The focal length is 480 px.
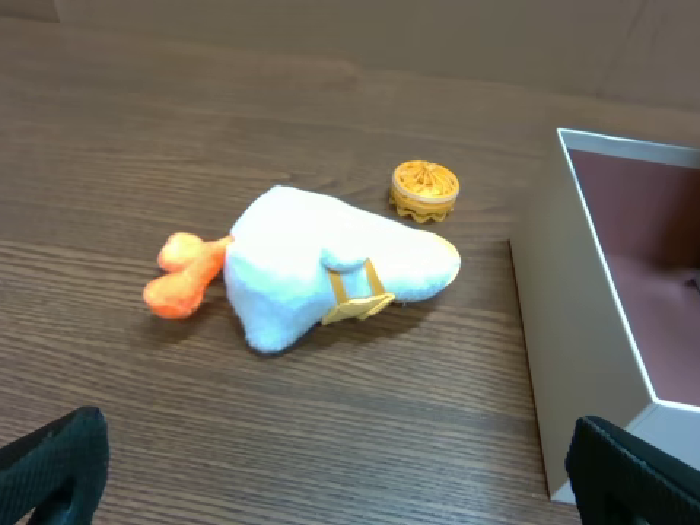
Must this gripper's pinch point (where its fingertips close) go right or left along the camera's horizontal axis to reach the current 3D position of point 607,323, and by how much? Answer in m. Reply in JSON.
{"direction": "right", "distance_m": 0.108}

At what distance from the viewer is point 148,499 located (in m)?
0.20

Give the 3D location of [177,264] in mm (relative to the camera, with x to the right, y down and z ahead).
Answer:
(-95, 1, 257)

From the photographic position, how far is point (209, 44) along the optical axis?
570 millimetres

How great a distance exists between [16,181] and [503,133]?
1.412 ft

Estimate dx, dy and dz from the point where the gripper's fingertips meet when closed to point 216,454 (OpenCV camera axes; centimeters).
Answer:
(-6.1, 5.7, 12.6)

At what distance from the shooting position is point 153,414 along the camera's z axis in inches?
9.16

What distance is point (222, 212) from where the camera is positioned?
350mm

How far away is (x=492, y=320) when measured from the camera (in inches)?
11.74

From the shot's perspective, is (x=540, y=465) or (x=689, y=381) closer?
(x=540, y=465)

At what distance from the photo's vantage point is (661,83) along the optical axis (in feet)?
1.78

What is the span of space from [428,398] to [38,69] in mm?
517

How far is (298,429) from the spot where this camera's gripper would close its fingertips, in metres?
0.15

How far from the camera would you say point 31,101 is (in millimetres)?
441

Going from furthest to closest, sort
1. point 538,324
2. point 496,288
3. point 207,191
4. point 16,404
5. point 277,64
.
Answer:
point 277,64, point 207,191, point 496,288, point 538,324, point 16,404

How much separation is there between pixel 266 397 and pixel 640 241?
0.942 ft

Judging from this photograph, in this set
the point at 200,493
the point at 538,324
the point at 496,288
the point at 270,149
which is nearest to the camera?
the point at 200,493

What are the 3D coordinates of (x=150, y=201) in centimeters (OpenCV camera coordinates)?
(-14.9, -4.5, 35.1)

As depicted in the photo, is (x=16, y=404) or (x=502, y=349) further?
(x=502, y=349)

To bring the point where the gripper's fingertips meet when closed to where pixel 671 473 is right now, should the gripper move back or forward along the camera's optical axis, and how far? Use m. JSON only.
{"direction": "back", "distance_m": 0.026}

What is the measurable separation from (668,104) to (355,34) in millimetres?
377

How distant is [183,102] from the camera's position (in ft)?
1.52

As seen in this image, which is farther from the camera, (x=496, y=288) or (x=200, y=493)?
(x=496, y=288)

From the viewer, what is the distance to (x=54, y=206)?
1.107 feet

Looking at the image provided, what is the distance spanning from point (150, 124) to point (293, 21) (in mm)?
224

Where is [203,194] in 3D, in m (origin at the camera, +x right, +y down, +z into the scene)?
(-0.113, -0.052, 0.362)

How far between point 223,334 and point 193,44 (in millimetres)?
439
